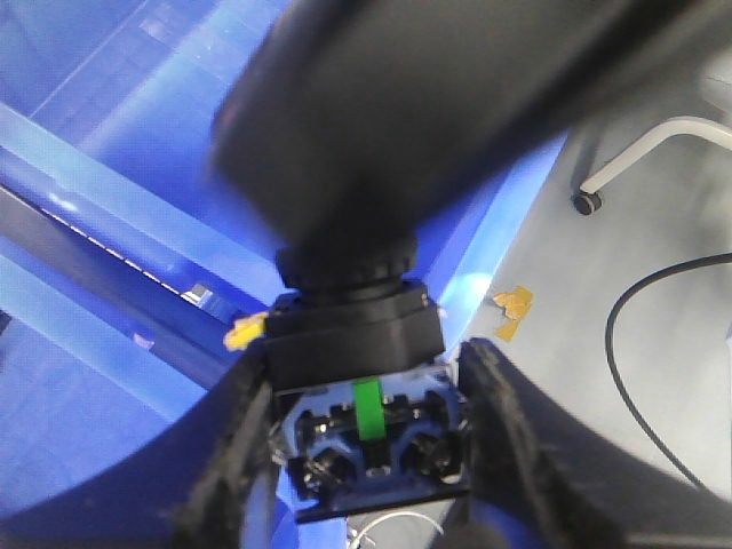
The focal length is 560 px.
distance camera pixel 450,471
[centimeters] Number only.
10.8
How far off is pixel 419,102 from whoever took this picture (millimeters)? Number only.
77
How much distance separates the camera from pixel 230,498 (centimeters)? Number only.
7.7
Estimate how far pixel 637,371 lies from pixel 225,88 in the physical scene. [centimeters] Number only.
107.0
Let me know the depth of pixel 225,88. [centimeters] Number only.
42.4
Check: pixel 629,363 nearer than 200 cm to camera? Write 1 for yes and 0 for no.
1
